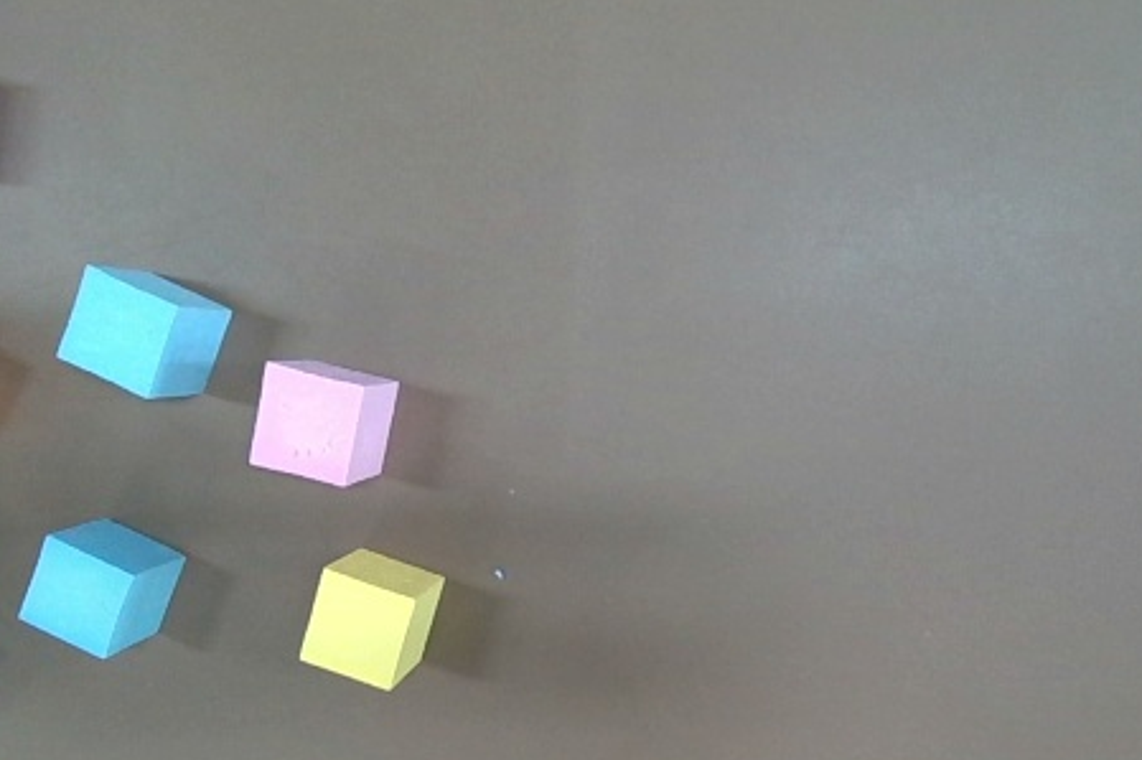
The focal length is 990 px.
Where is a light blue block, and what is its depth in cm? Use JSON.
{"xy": [148, 334], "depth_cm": 57.0}
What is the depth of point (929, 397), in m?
0.611
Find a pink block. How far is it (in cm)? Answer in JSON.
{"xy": [324, 420], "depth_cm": 57.6}
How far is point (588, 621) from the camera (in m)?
0.652
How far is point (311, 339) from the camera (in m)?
0.629
